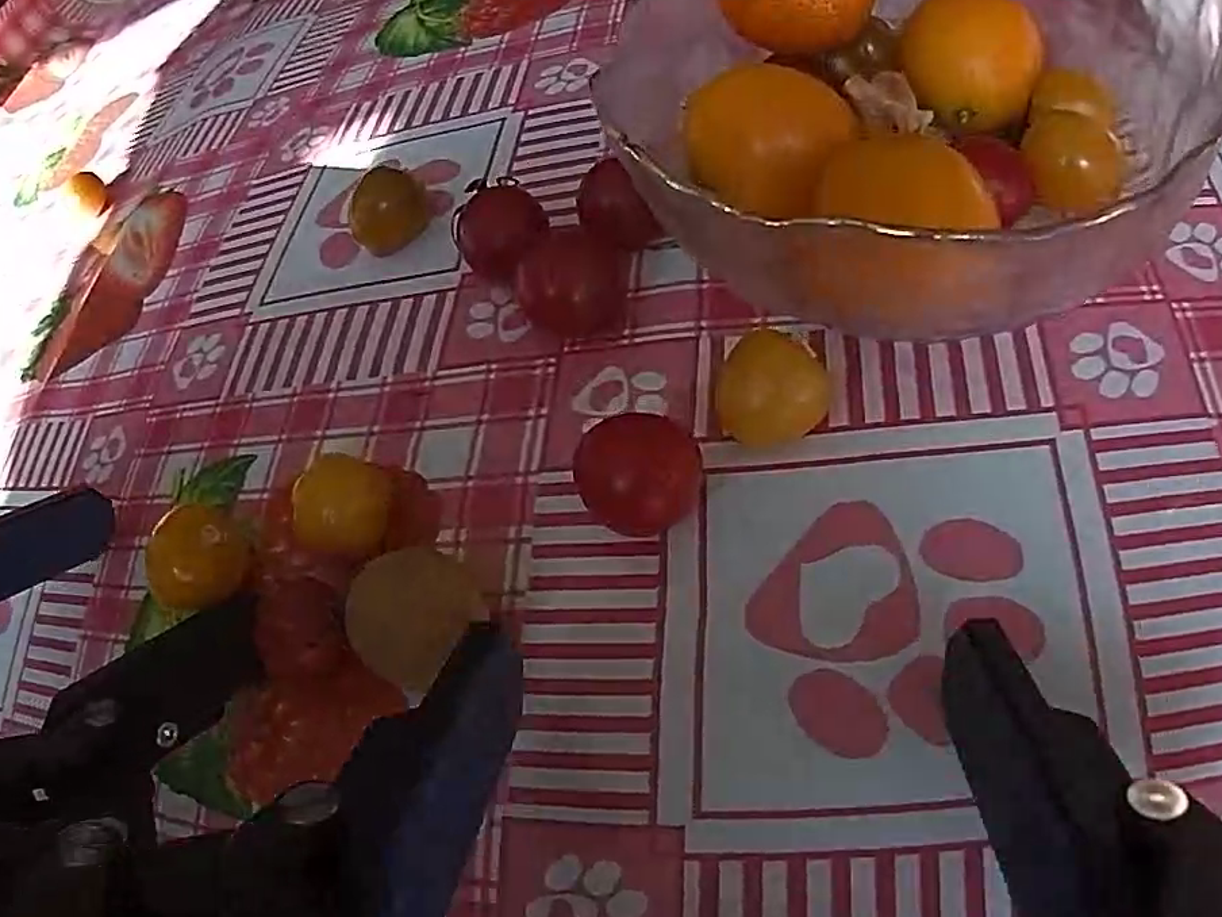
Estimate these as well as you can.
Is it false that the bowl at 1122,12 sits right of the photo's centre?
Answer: no
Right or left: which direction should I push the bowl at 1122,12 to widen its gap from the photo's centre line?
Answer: right
